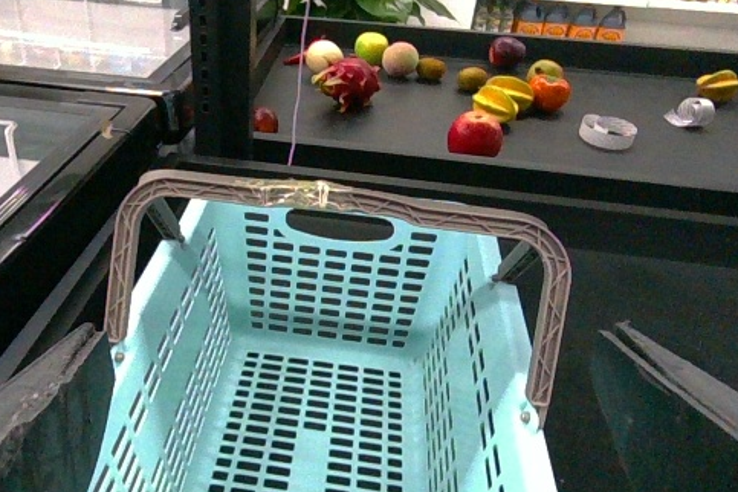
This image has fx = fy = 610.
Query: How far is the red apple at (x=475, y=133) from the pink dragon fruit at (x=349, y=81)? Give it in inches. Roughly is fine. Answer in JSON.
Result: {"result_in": 12}
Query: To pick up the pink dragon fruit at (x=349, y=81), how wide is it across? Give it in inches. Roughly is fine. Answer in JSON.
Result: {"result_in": 4}
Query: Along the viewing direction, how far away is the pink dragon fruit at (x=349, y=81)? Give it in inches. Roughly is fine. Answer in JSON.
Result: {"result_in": 50}
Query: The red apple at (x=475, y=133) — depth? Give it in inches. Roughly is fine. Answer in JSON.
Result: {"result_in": 43}
